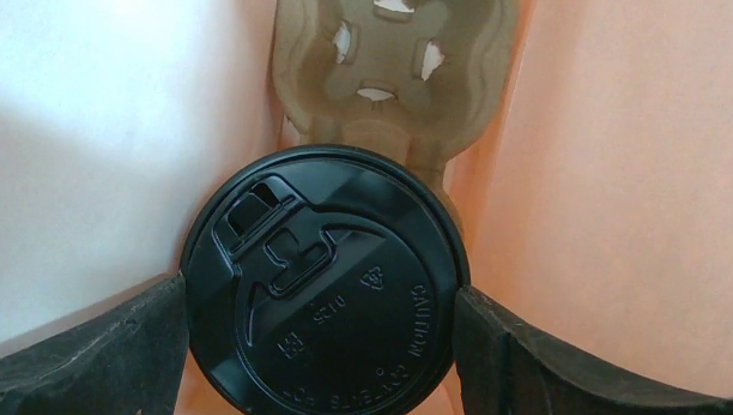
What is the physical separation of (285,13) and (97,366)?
0.12m

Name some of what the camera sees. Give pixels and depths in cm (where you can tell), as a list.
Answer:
- pulp tray (395, 30)
- takeout coffee (323, 294): 14.4 cm

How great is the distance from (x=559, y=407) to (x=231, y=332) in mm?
93

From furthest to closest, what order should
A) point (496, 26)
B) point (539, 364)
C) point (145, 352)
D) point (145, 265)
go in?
point (496, 26) → point (145, 265) → point (145, 352) → point (539, 364)

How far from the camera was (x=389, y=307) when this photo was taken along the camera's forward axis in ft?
0.48

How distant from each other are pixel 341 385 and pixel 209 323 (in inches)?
1.62

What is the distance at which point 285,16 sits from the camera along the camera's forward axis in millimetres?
161

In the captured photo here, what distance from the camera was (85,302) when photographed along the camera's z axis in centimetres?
12.2

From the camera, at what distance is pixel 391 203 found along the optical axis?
14.7 centimetres

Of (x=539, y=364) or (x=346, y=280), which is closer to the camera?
(x=539, y=364)

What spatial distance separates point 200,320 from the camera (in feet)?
0.46

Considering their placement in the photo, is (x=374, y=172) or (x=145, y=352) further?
(x=374, y=172)

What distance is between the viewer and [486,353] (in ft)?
0.36

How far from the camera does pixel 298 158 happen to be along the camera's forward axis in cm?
14.6

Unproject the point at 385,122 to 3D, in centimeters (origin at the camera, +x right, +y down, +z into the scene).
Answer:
(0.6, -2.7, 16.9)

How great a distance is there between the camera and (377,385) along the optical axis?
14.4 centimetres

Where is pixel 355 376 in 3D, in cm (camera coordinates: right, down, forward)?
(-0.3, 4.8, 14.3)
